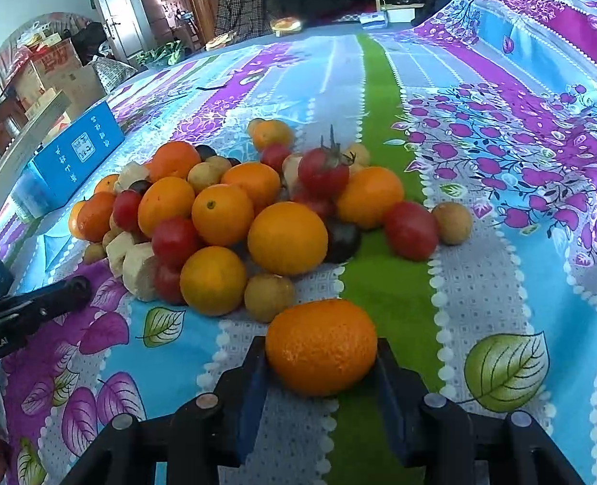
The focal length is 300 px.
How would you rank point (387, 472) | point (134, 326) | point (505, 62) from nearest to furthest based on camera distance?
point (387, 472)
point (134, 326)
point (505, 62)

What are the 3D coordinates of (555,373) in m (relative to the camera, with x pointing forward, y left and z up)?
(0.082, -0.111, -0.054)

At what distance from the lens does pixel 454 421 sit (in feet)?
0.189

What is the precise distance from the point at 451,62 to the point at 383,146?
1.114ft

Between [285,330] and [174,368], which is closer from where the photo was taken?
[285,330]

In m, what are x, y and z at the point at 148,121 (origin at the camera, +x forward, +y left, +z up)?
(0.434, 0.260, 0.213)

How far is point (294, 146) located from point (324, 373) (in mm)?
209

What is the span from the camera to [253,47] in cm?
73.3

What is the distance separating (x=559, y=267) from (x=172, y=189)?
225mm

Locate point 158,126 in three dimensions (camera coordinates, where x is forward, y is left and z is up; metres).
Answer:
(0.383, 0.210, 0.176)

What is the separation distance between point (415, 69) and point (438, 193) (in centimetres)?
31.5

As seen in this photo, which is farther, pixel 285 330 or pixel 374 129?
pixel 374 129

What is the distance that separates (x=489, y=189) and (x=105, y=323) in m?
0.272

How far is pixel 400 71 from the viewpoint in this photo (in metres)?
0.361

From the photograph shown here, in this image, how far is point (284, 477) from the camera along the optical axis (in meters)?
0.084

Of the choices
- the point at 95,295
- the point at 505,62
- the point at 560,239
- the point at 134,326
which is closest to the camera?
the point at 560,239

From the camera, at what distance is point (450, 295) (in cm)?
12.4

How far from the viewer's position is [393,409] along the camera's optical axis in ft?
0.231

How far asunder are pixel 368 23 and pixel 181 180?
910 millimetres

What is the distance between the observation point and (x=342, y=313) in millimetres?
101

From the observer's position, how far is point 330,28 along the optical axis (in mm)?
835

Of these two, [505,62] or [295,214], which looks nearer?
[295,214]

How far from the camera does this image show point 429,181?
184mm
